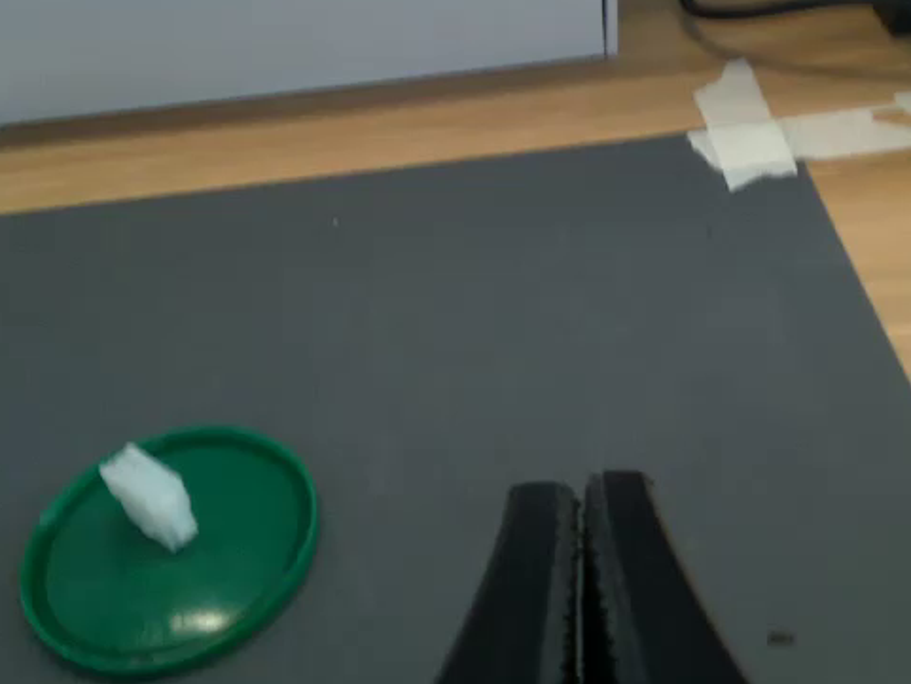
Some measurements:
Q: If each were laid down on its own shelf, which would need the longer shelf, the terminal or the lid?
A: The lid
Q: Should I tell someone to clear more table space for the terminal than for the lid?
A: No
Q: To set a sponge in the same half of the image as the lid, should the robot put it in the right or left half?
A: Left
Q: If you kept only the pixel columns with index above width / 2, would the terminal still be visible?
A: No
